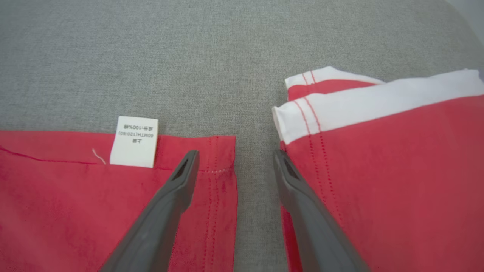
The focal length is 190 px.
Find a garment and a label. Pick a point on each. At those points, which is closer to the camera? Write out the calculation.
Garment: at (382, 144), depth ≈ 9.0 cm
Label: at (133, 150), depth ≈ 11.9 cm
Comparison: 9.0 < 11.9
Closer: garment
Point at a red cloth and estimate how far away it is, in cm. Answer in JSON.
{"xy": [74, 199], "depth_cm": 11.0}
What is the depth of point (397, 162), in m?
0.089
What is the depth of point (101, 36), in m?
0.165
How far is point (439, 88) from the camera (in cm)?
10.3
